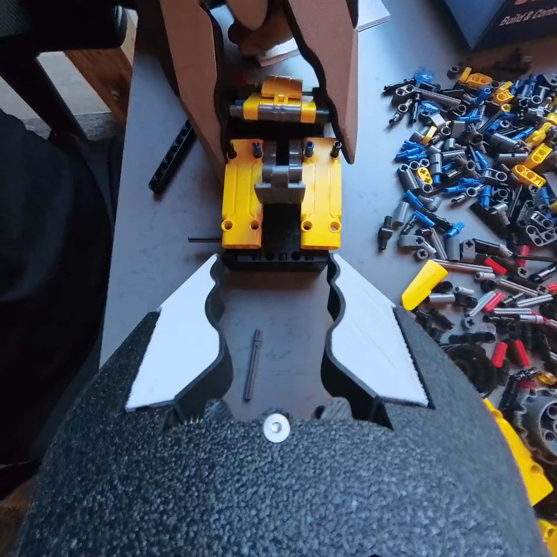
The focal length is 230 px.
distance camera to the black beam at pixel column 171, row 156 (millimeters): 179
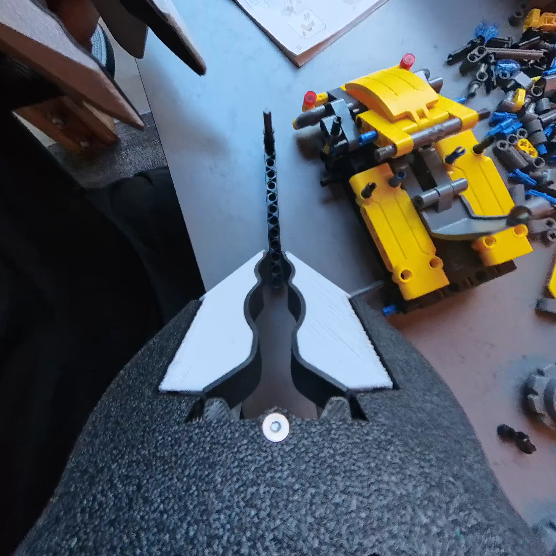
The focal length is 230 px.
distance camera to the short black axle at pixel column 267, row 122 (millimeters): 141
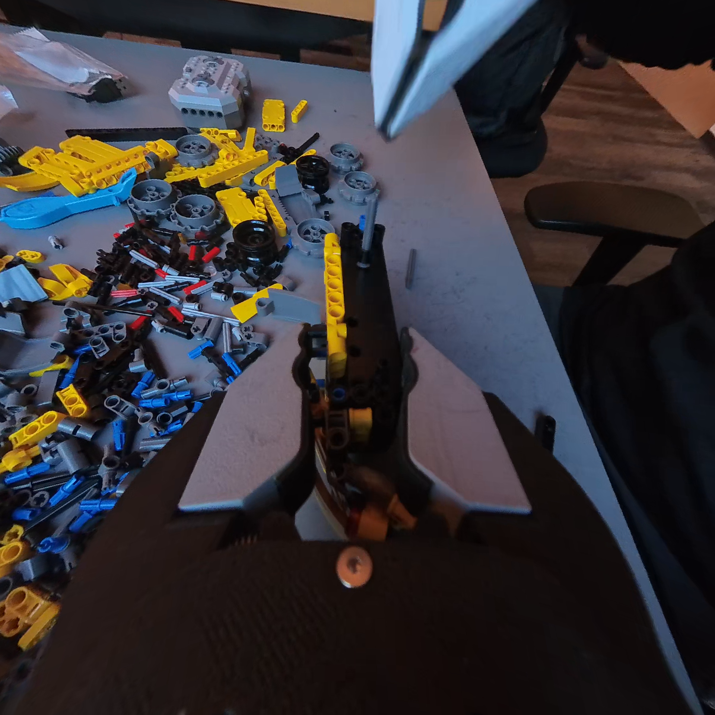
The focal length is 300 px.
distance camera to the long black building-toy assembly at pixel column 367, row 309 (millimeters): 140
